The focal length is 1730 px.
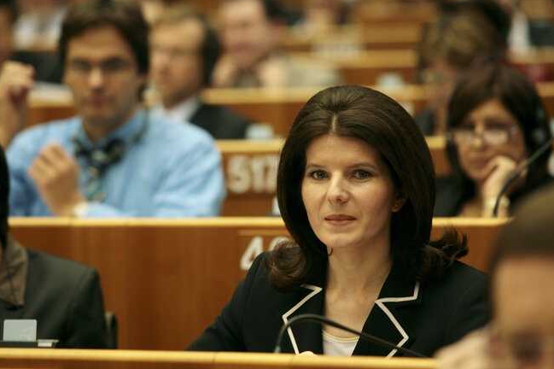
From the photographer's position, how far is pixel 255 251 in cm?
516

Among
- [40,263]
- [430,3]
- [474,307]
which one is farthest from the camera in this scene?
[430,3]

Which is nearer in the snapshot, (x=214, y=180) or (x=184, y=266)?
(x=184, y=266)

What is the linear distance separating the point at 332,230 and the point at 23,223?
5.41ft

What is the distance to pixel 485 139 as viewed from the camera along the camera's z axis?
5.93 meters

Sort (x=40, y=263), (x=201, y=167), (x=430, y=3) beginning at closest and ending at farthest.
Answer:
(x=40, y=263)
(x=201, y=167)
(x=430, y=3)

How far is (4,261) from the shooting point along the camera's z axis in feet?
14.9

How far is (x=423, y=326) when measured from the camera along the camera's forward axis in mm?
3835

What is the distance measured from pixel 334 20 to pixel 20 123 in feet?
27.9

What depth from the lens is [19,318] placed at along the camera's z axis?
4393 mm

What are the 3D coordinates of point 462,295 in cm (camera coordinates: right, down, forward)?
(41, 25, 383)

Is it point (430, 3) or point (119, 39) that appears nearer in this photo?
point (119, 39)

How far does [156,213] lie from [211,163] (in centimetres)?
32

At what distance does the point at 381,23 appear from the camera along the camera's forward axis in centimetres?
1572

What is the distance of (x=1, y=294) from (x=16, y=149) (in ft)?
7.57

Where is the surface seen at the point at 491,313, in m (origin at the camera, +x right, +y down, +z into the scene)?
(0.30, 0.18, 2.39)

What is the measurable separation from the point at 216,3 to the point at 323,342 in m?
14.7

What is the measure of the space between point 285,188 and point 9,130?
286 cm

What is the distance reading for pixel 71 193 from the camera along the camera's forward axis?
6.09m

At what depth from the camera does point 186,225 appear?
17.1 feet

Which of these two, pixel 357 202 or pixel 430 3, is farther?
pixel 430 3

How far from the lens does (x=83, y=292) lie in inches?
178

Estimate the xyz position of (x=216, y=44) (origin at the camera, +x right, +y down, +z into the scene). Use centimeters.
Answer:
(-32, -73, 907)
